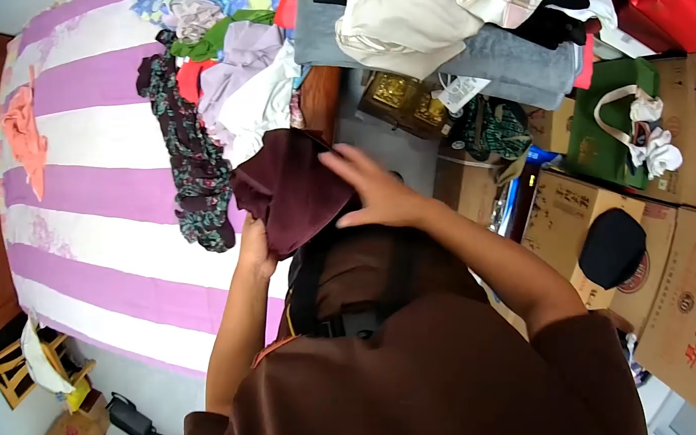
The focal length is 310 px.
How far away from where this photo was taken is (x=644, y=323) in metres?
0.54

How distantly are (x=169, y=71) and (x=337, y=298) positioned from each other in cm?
94.0

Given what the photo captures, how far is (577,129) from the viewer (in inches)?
30.59

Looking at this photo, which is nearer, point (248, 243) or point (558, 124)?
point (248, 243)

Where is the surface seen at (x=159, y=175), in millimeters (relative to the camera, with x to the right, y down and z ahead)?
(-661, -140, 935)

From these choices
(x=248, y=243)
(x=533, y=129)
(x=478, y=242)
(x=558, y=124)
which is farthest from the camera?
(x=533, y=129)

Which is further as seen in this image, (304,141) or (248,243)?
(304,141)

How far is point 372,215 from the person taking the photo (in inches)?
17.61

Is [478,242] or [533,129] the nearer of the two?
[478,242]

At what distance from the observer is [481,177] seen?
3.409ft

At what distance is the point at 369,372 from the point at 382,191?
0.870 feet

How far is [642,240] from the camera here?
568 millimetres

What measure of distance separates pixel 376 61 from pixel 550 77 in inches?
13.33

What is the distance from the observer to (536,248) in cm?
78.2

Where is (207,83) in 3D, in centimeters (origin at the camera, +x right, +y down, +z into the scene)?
(-39.0, -35.1, 72.3)

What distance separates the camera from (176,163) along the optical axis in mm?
902

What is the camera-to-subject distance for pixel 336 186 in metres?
0.50

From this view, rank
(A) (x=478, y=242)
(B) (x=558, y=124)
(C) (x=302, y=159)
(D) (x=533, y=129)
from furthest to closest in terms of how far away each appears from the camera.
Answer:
(D) (x=533, y=129) → (B) (x=558, y=124) → (C) (x=302, y=159) → (A) (x=478, y=242)

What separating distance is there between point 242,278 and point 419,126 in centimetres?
85.7

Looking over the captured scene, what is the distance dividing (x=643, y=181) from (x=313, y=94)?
3.248 feet

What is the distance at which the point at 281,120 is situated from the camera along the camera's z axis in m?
0.81

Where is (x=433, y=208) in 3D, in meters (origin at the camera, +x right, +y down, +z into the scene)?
(0.113, -0.012, 0.406)

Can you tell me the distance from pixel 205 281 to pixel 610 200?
130.0cm
